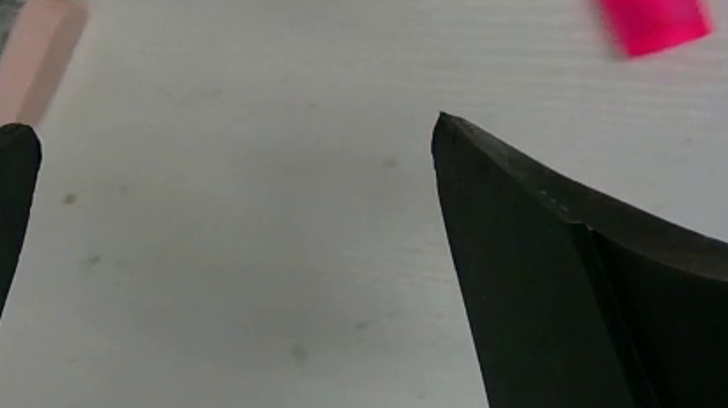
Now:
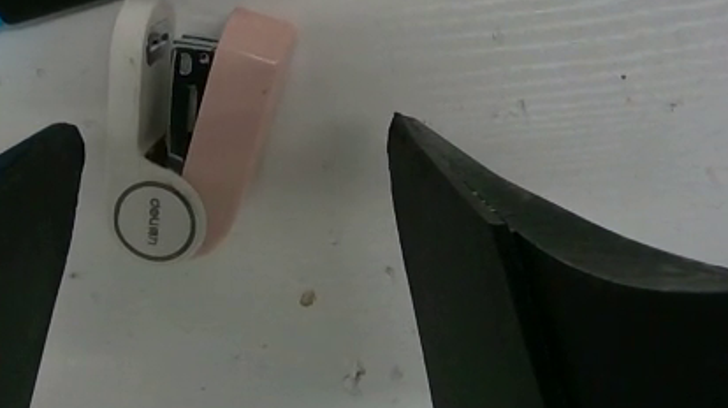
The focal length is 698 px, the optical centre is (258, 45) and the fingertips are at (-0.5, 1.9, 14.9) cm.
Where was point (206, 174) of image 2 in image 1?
[2, 89]
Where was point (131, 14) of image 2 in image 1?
out of view
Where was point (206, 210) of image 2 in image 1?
out of view
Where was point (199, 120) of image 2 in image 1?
[3, 53]
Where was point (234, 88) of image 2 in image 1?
[29, 37]
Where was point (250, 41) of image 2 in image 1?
[45, 9]
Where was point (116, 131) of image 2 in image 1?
out of view
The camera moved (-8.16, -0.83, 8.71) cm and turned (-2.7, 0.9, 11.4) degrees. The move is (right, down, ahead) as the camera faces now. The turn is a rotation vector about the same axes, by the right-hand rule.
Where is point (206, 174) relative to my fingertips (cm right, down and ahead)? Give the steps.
In image 1: (2, 89)
Lens distortion: small
With the camera's turn undone = (2, 89) rotated by (2.7, -0.9, -11.4) degrees = (1, 107)
Parallax in x = 1 − 206 = -205 px
Pixels from centre = 1 − 258 = -257 px
Depth = (focal length × move right − pixels from centre × move ahead) ÷ parallax = (698 × (-8.16) − (-257) × 8.71) ÷ (-205) = (-5695.68 − (-2238.47)) ÷ (-205) = -3457.21 ÷ (-205) = 16.9 cm
Right of the camera = (x − centre x) × depth ÷ focal length = (206 − 258) × 16.9 ÷ 698 = -1.3 cm
Down from the camera = (y − centre y) × depth ÷ focal length = (174 − 45) × 16.9 ÷ 698 = 3.1 cm
From the fingertips = (right, down, depth) − fingertips = (-1.3, 3.1, 16.9) − (-0.5, 1.9, 14.9) = (-0.8, 1.2, 2.0) cm
Between the fingers? no
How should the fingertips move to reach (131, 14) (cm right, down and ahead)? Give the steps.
In image 1: out of view, so can't triangulate
Estimated depth ≈ 16.5 cm
Right of the camera = (x − centre x) × depth ÷ focal length = (131 − 258) × 16.5 ÷ 698 = -3.0 cm
Down from the camera = (y − centre y) × depth ÷ focal length = (14 − 45) × 16.5 ÷ 698 = -0.7 cm
From the fingertips = (right, down, depth) − fingertips = (-3.0, -0.7, 16.5) − (-0.5, 1.9, 14.9) = (-2.5, -2.6, 1.6) cm
Between the fingers? no
